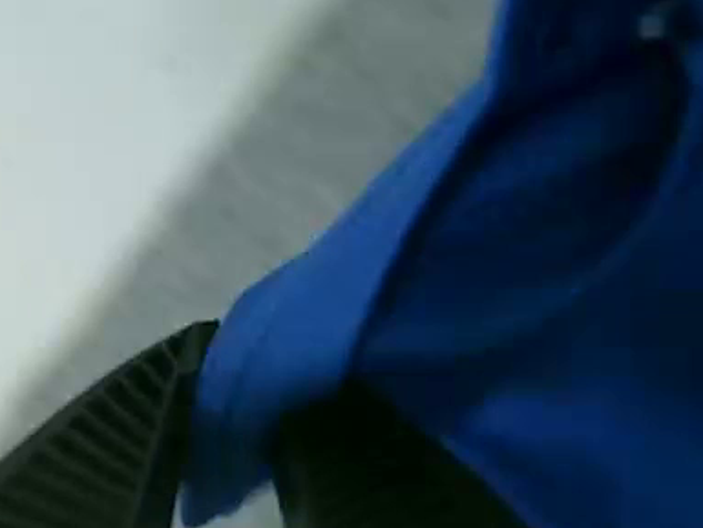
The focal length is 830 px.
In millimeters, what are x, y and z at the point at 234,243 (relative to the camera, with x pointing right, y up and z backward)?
(-32, 5, -226)

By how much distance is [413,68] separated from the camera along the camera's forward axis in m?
0.21

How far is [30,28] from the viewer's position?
0.26m

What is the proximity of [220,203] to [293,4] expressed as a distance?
59 mm

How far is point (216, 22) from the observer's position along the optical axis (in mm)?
233

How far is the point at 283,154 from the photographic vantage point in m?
0.22

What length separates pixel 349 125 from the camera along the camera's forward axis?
21.7cm

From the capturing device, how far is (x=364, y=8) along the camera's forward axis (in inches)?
8.59

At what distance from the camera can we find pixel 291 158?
0.22 meters

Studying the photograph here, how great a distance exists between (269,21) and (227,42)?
14mm

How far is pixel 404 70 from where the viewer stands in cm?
21.3

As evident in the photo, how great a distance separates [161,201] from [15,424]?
0.08 m

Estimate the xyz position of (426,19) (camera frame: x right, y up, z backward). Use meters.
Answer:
(0.019, 0.063, -0.212)

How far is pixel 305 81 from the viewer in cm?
22.2

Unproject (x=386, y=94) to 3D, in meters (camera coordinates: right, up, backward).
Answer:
(0.009, 0.044, -0.215)
